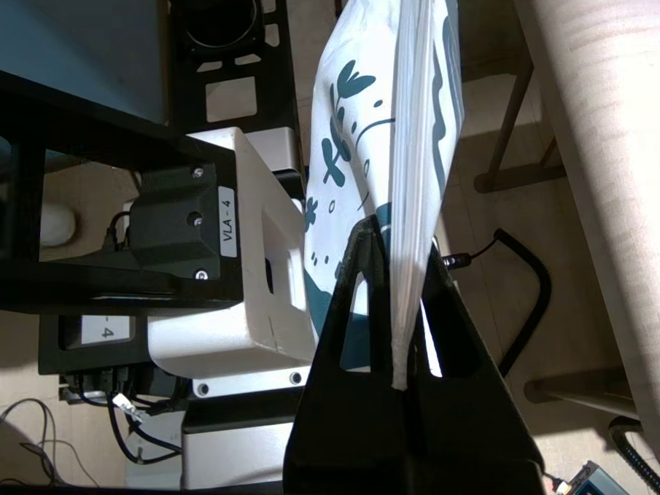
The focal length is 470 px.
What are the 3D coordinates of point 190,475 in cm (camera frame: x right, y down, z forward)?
(-13.5, 22.1, 46.0)

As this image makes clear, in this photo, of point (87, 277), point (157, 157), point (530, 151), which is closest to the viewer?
point (87, 277)

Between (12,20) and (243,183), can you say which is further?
(12,20)

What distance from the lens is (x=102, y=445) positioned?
1049 mm

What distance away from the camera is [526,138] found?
1.022 meters

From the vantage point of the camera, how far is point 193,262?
258 mm

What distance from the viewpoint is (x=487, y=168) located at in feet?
3.418

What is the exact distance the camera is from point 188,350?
269mm

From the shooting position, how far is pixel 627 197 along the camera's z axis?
288 millimetres

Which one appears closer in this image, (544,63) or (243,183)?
(243,183)

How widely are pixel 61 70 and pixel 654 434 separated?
3.591 feet

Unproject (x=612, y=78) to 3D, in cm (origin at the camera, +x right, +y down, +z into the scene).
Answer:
(18.8, -11.3, 30.2)

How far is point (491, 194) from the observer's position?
1.022m

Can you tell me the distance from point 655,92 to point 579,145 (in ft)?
0.177

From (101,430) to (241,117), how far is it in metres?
0.855

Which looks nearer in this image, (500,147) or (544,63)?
(544,63)

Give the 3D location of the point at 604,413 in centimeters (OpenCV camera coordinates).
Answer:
(50.7, 30.6, 84.3)

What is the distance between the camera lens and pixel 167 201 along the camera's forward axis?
265 mm

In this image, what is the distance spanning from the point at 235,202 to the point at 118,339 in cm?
28.8

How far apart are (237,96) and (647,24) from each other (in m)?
0.425

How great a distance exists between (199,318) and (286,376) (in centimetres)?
23.3

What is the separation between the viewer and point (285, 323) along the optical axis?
35.3 centimetres

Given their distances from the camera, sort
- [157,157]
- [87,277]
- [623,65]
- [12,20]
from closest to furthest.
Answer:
[87,277] < [157,157] < [623,65] < [12,20]
